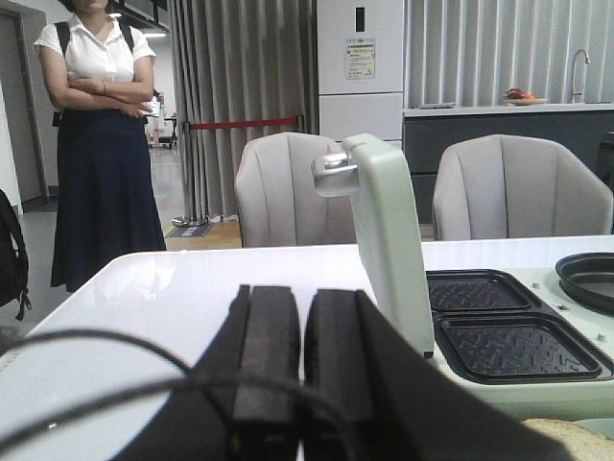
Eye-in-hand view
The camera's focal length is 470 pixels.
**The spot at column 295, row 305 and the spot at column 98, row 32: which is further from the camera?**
Of the spot at column 295, row 305 and the spot at column 98, row 32, the more remote from the camera is the spot at column 98, row 32.

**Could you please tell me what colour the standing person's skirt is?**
The skirt is navy blue.

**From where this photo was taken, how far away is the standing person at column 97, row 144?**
The distance between the lens and the standing person at column 97, row 144 is 198 cm.

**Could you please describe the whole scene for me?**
A white table stands in an indoor space, with a pale green appliance with black plates on it and padded grey chairs behind it. A person with folded arms stands to the left, near grey curtains and a red barrier belt. Dark gripper fingers and a blurred cable are visible in the foreground.

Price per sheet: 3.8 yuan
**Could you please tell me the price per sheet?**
The price per sheet is 3.8 yuan.

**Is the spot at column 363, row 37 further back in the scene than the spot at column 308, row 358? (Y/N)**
Y

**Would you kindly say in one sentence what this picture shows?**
The picture shows a robot gripper's view over a white table holding a pale green appliance, with chairs and a standing person in the background.

